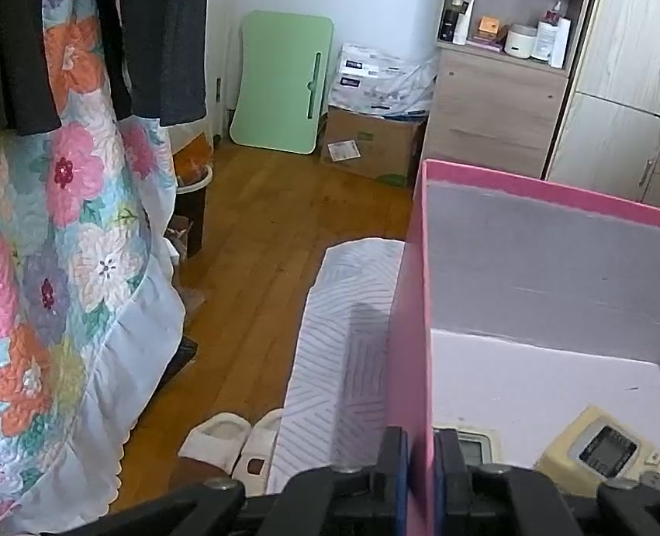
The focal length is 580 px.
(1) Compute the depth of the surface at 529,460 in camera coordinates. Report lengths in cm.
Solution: I'd estimate 27.4 centimeters.
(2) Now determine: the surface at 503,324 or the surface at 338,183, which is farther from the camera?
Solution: It would be the surface at 338,183.
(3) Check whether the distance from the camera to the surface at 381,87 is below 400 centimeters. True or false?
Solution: True
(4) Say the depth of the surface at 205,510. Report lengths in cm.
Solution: Approximately 8.2 centimeters.
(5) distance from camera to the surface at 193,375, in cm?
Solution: The surface at 193,375 sits about 132.3 centimeters away.
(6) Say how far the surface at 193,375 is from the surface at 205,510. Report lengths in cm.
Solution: That's roughly 129.5 centimeters.
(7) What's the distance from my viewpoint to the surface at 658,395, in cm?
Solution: Roughly 32.3 centimeters.
